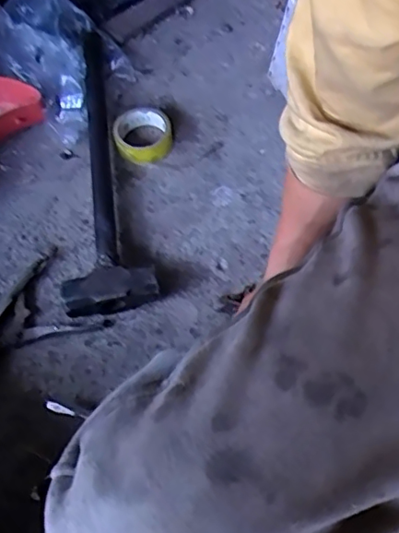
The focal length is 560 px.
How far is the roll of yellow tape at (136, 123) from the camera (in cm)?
94.3
